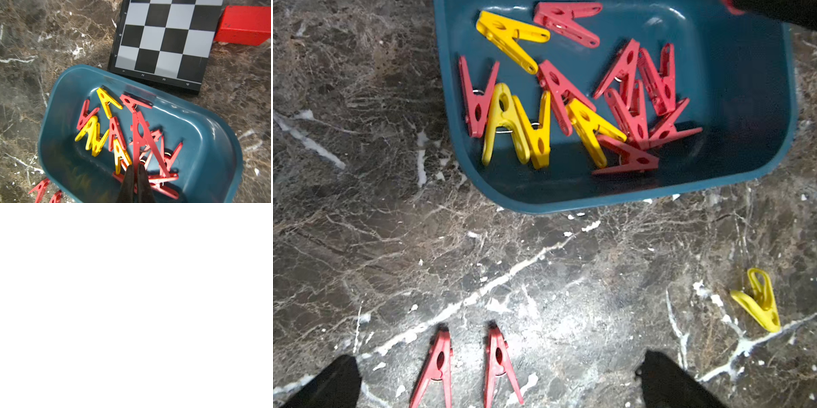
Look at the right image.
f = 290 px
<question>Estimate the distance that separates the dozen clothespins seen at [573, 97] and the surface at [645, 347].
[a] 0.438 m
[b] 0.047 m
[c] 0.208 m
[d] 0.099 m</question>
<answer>[c] 0.208 m</answer>
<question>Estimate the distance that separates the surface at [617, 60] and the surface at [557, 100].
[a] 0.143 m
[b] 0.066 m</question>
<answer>[b] 0.066 m</answer>
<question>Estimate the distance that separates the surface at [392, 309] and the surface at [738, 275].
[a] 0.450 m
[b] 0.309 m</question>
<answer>[b] 0.309 m</answer>
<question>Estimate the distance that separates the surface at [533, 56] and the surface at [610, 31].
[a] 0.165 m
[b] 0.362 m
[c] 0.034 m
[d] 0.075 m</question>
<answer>[d] 0.075 m</answer>
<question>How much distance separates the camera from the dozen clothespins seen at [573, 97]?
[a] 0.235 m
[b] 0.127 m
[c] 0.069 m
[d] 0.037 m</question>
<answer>[a] 0.235 m</answer>
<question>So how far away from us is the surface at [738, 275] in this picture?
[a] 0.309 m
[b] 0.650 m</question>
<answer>[a] 0.309 m</answer>
